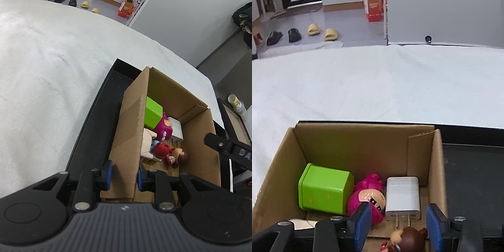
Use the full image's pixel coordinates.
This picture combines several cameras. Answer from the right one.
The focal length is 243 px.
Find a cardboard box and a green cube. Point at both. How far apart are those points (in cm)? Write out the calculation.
Cardboard box: at (437, 163), depth ≈ 18.9 cm
Green cube: at (324, 189), depth ≈ 21.3 cm
Gap across the image ≈ 10.2 cm
Depth gap = 21.3 − 18.9 = 2.4 cm
Straight-line distance = √(gap across the image² + depth gap²) = √(10.2² + 2.4²) = 10.5 cm
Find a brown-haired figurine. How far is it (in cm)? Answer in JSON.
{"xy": [408, 244], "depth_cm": 19.2}
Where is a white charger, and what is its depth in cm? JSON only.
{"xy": [403, 198], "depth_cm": 23.4}
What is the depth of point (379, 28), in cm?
169.8
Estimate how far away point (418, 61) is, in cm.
48.0
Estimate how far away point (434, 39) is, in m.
1.362
